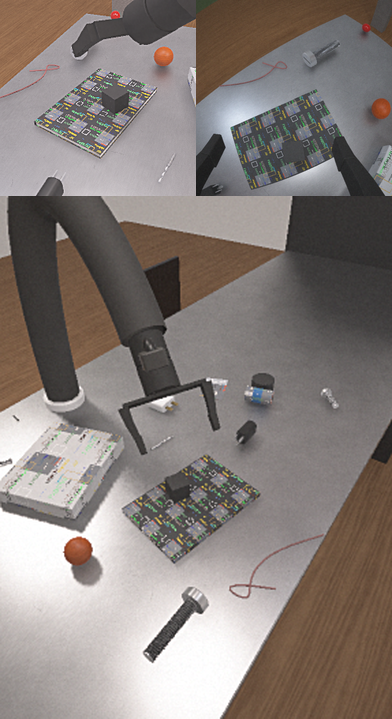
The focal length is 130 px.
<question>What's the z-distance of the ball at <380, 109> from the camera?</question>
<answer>Depth: 21.8 centimetres.</answer>
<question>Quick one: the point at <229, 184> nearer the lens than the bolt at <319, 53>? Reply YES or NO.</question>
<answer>YES</answer>
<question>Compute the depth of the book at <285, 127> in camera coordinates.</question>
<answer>Roughly 25.1 centimetres.</answer>
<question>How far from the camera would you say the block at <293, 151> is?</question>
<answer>The block at <293, 151> sits about 19.9 centimetres away.</answer>
